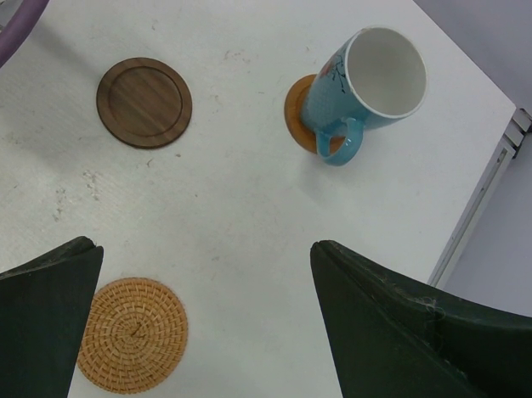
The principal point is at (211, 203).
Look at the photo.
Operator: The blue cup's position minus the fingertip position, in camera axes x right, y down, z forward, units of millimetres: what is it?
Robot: (157, -130, 210)
